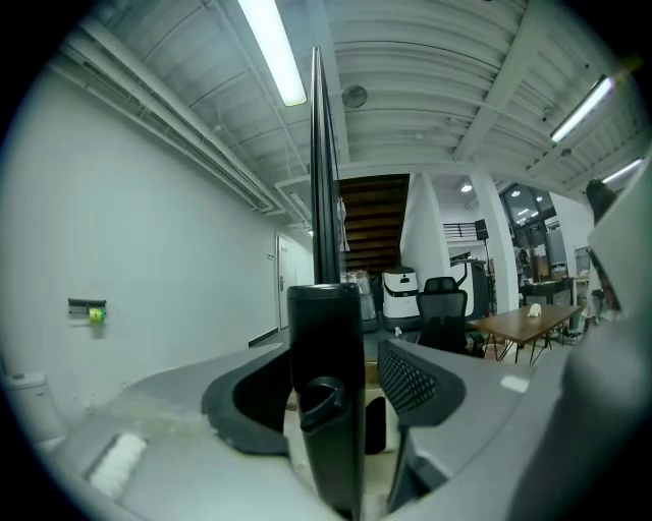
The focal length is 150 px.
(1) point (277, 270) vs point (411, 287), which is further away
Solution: point (277, 270)
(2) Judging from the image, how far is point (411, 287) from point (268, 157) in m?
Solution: 2.84
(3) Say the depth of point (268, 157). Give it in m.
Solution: 1.75
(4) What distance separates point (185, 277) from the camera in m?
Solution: 1.18
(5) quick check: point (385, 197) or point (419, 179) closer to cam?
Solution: point (419, 179)
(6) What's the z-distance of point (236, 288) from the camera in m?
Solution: 1.88
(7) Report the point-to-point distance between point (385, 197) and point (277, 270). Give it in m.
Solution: 2.35
